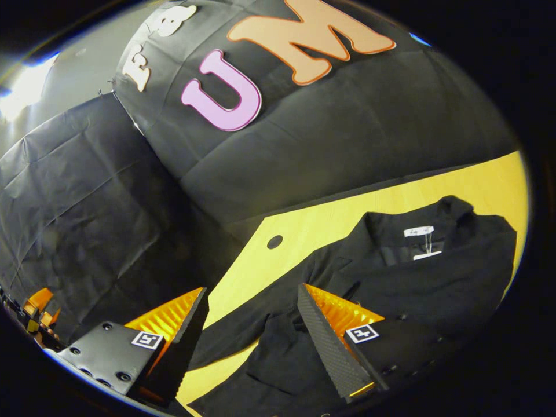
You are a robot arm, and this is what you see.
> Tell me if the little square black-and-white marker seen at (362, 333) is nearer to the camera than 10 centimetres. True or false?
true
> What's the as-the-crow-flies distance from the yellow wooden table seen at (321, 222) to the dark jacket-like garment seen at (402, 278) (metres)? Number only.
0.299
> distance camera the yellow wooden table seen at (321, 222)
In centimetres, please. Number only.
48.9
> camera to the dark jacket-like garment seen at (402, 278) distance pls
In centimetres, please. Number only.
20.2
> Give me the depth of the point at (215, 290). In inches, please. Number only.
19.0
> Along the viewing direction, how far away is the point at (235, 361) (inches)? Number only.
9.2
